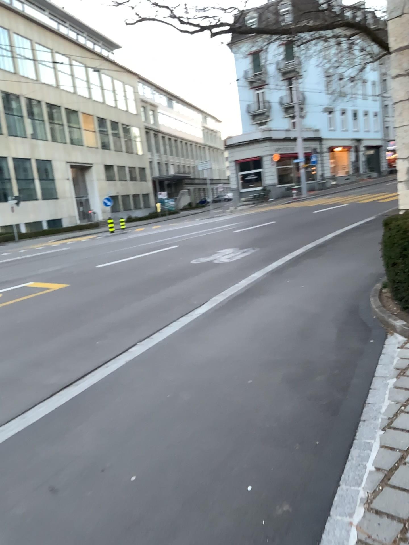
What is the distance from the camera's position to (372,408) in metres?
2.83

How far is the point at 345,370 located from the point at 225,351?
1229mm

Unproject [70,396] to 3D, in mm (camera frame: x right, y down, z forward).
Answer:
(-1164, 1132, 3984)

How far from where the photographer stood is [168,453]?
2738 mm

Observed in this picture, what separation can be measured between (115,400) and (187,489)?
4.77 feet

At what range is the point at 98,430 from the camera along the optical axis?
3.21 metres

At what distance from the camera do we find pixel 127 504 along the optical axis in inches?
91.3

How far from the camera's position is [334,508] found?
2.05 metres

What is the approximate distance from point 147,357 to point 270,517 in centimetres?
268

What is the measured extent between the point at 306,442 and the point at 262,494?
1.58 feet

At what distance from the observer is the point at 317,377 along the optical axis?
3414 millimetres

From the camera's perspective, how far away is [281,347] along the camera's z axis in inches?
164

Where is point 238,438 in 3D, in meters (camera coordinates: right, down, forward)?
(0.21, 1.04, 2.76)

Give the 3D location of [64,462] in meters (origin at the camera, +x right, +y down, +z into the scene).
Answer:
(-0.87, 1.22, 2.85)

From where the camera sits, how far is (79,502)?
2.40 m

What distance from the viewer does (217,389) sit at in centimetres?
350
